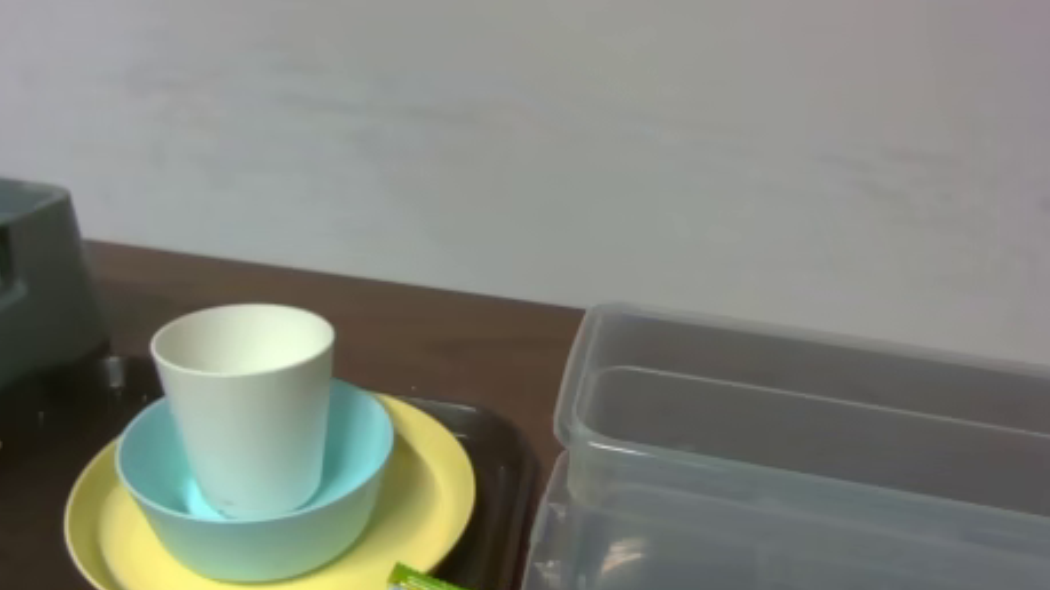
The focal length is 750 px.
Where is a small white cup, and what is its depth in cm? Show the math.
Location: (261, 380)
Edges: (172, 411), (325, 411)
Size in the image = 325 − 172 = 153 px
Real size ≈ 6.2 cm
Distance from the camera = focal length × real size ÷ size in the image = 750 × 6.2 ÷ 153 = 30.4 cm
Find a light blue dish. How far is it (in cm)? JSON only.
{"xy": [229, 549], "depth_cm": 29.9}
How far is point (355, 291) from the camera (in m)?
0.603
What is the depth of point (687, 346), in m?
0.363
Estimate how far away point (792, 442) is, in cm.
37.4
